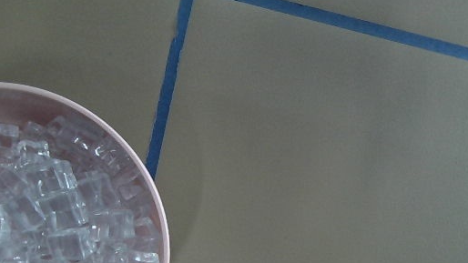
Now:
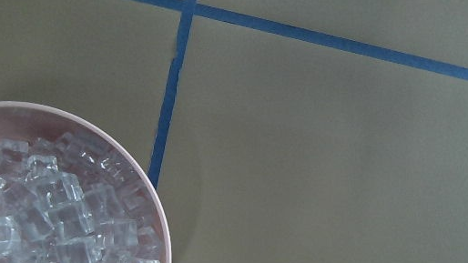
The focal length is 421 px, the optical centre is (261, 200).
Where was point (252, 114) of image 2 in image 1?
[257, 98]
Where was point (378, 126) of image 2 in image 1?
[390, 114]
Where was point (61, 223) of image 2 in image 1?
[53, 213]
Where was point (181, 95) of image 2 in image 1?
[182, 77]
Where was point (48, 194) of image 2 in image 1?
[39, 182]
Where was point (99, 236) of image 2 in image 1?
[94, 227]
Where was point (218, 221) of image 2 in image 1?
[220, 212]
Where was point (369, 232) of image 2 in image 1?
[378, 225]
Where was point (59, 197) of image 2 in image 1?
[51, 186]
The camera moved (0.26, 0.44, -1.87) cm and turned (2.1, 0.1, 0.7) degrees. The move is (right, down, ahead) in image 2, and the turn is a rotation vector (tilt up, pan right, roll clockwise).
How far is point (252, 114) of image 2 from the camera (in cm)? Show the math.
Same point in image 1: (257, 98)
Lens distortion: small
With the camera's turn undone = (257, 98) rotated by (-2.1, -0.1, -0.7) degrees = (255, 114)
Parallax in x = 255 - 252 = 3 px, too small to triangulate
Depth ~ 37.0 cm
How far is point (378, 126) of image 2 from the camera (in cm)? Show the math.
Same point in image 1: (390, 114)
Lens distortion: small
With the camera's turn undone = (390, 114) rotated by (-2.1, -0.1, -0.7) degrees = (387, 128)
Parallax in x = 387 - 378 = 9 px, too small to triangulate
Depth ~ 37.6 cm
